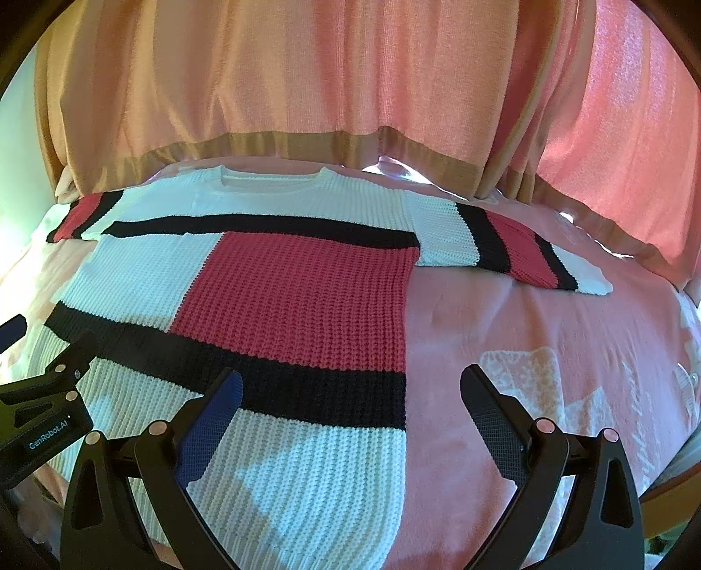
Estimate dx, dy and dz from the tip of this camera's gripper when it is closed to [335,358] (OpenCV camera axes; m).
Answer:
(-0.014, 0.014, 0.079)

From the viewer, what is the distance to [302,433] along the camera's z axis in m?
0.17

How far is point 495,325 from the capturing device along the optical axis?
257mm

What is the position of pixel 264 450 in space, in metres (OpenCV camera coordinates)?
(-0.060, 0.107, 0.155)

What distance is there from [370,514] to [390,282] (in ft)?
0.68

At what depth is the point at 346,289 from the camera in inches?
10.19

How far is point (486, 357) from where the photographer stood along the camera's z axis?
0.23 metres

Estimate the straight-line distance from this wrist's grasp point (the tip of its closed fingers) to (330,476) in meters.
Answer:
0.09

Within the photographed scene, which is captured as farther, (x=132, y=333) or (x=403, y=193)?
(x=403, y=193)

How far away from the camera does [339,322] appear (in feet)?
0.76

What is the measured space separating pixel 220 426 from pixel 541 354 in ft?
0.97

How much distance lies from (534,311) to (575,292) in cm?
13.6

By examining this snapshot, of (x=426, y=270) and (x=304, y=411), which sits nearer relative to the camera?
(x=304, y=411)

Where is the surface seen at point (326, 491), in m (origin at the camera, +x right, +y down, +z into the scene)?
(-0.016, 0.128, 0.140)

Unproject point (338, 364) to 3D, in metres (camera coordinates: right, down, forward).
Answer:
(-0.011, 0.055, 0.206)

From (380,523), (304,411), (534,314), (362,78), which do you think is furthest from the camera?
(362,78)

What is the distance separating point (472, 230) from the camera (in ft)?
1.14

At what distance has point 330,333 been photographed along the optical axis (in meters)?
0.22

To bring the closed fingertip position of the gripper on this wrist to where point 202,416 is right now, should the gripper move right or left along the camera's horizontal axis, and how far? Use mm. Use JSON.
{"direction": "left", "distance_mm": 50}

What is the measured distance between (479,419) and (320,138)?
0.49 meters

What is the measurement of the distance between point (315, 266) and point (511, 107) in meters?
0.42

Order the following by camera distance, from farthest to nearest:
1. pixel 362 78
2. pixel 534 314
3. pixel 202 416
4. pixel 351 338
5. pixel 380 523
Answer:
pixel 362 78, pixel 534 314, pixel 351 338, pixel 380 523, pixel 202 416

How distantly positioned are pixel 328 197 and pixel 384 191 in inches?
3.56

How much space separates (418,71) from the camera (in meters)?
0.31

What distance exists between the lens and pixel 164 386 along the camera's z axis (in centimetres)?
16.9

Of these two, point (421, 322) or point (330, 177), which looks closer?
point (421, 322)

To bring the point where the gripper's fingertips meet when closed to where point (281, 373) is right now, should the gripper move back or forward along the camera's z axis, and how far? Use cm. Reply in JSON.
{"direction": "forward", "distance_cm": 6.6}
